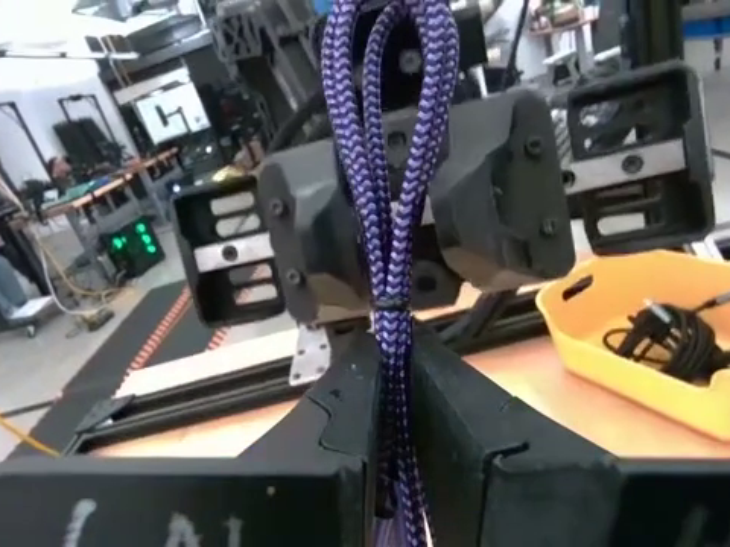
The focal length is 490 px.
Query: depth from camera for point (292, 161)
Measure in mm. A rough figure will do. Just the number.
Result: 166
Query: Point (676, 236) — depth (mm)? A rough figure will do. Just the number.
Result: 166
Query: Does point (161, 137) sit beyond the 2200 mm mark from the camera? Answer yes or no.
Result: yes
Query: Estimate depth: point (569, 439). Measure in mm. A rough figure will do. Just the number.
Result: 62
Query: How far away from the viewer does point (546, 471) sit (mm)? A rough figure will do. Just the number.
Result: 46
Query: Which sits in front relative to the camera, point (224, 354) or point (327, 453)?
Result: point (327, 453)
